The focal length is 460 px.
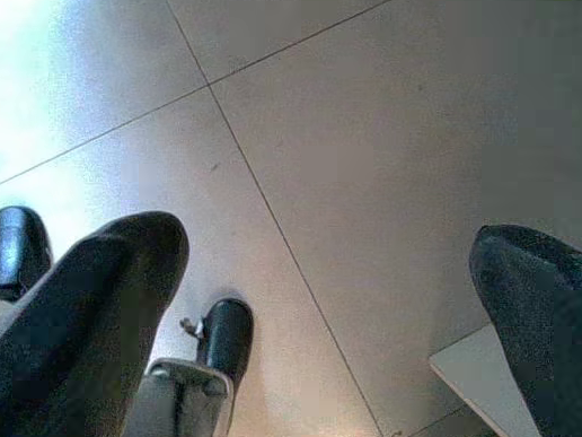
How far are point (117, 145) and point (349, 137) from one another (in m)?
0.318

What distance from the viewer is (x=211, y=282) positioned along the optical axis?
25.09 inches

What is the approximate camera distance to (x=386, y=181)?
63.9 cm

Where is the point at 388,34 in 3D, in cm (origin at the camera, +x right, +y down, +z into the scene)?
(13.8, -26.0, 63.1)

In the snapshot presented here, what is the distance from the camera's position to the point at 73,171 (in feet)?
2.046

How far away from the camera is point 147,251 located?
0.080 m

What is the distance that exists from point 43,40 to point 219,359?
488mm

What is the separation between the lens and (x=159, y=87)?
62.2 centimetres

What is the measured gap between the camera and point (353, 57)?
0.630 metres

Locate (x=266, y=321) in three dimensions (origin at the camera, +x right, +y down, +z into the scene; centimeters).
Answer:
(-3.3, 14.1, 64.3)

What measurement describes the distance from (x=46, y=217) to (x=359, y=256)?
430 mm

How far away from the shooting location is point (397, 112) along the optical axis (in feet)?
2.087

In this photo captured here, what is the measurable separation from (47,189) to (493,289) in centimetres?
65.1

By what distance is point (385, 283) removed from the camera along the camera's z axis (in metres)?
0.644

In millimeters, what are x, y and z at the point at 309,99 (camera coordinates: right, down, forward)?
(26, -165, 629)

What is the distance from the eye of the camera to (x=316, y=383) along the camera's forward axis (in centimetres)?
64.9

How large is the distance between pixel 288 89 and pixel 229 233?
0.703ft

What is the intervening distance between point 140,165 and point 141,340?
1.907ft
